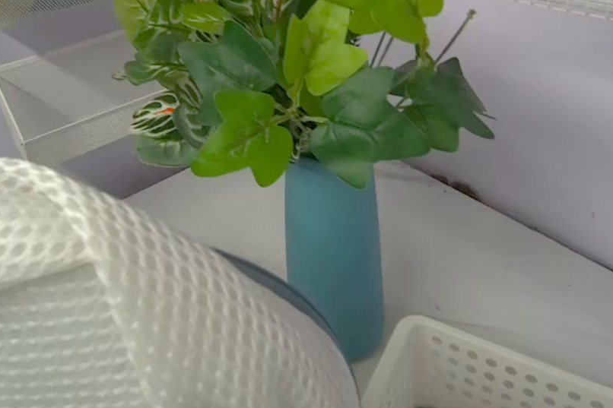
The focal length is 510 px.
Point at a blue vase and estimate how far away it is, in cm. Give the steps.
Pixel: (334, 250)
Edges: (286, 262), (380, 256)
Size in the image = √((380 - 286)² + (262 - 256)²) = 94 px
True size ≈ 8.6 cm
Distance = focal length · true size / size in the image = 510 · 8.6 / 94 = 46.7 cm
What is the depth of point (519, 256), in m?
0.596
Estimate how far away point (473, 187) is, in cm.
69.0
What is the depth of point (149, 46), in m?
0.342
